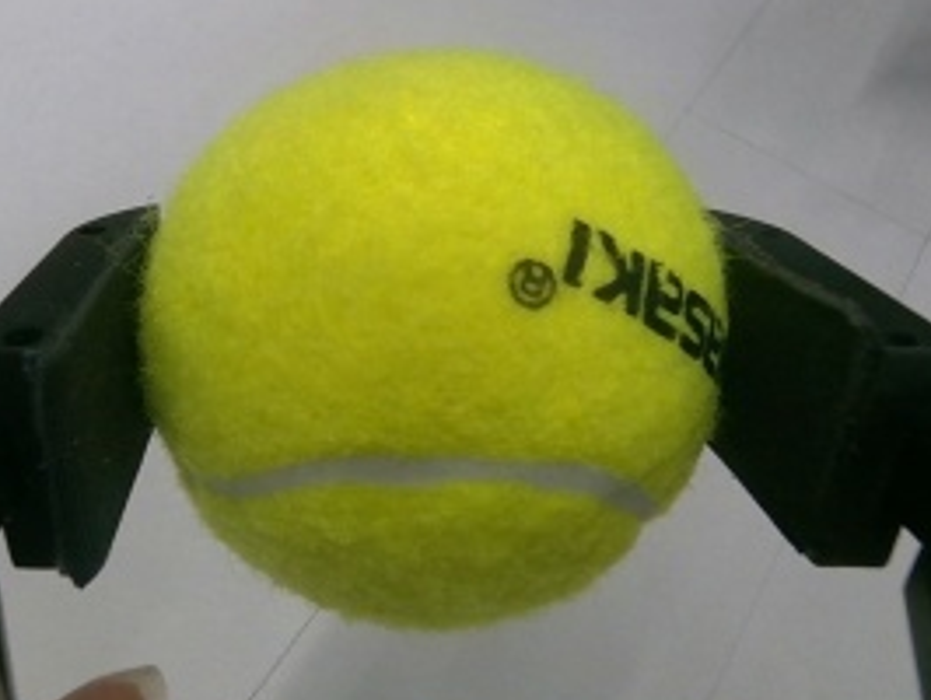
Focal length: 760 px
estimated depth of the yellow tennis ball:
0.075 m
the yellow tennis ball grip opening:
0.069 m
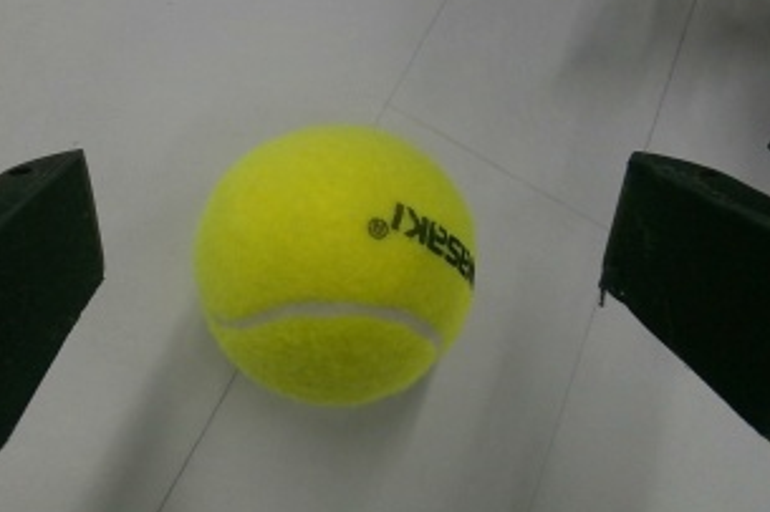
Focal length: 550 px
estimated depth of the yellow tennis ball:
0.102 m
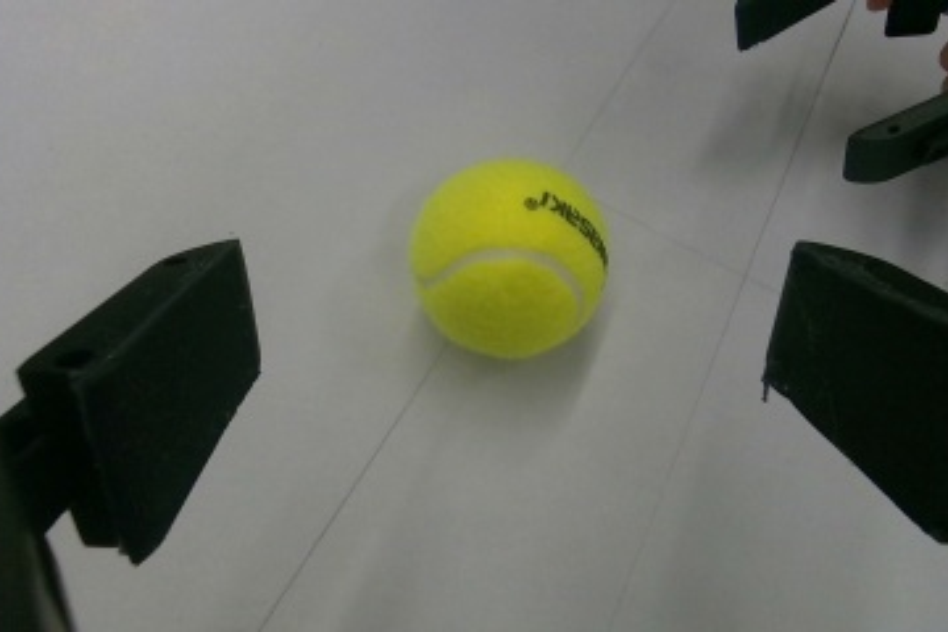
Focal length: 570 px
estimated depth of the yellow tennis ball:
0.165 m
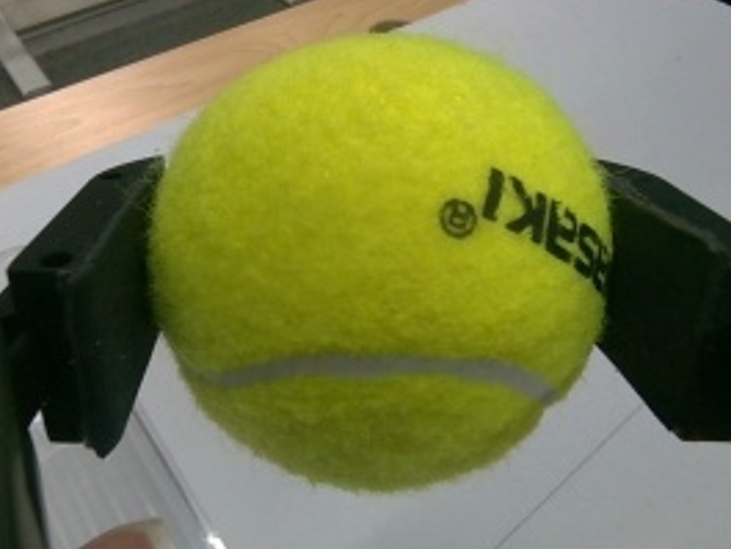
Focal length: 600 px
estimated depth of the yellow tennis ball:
0.076 m
